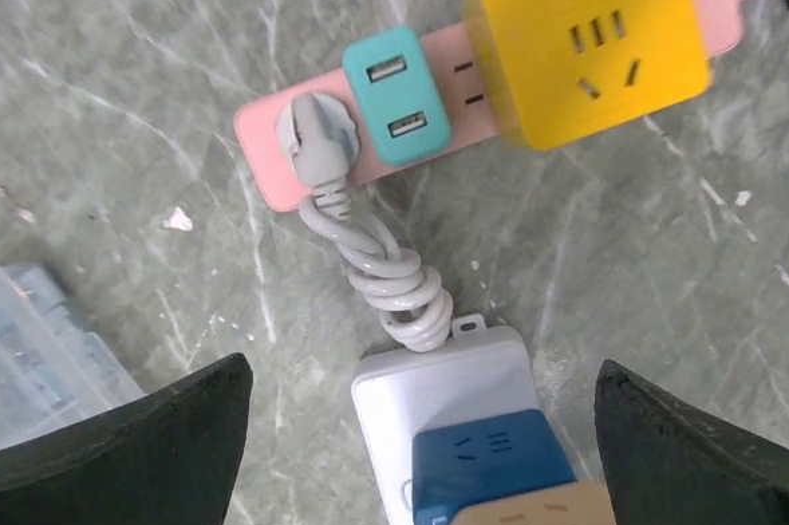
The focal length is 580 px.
Q1. Would a right-to-left scan of this photo reach the teal adapter @ x=390, y=77 before the yellow cube @ x=587, y=43?
A1. no

Q2. Which side of the teal adapter @ x=390, y=77, right or left as the camera sees it, would you poke so that it slides closer to the yellow cube @ x=587, y=43?
A2. left

